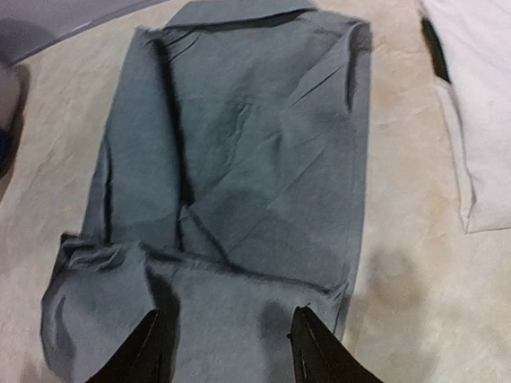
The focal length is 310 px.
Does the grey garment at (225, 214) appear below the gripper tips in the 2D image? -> No.
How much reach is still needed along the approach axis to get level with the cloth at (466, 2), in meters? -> Around 0.162 m forward.
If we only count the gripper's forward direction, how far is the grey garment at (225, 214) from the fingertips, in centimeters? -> 13.7 cm along the approach axis.
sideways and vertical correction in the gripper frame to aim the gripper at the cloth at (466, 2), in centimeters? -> It's 21.0 cm right and 14.1 cm up.
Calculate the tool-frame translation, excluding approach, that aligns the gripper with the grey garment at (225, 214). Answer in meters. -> Move 0.001 m left and 0.046 m down.
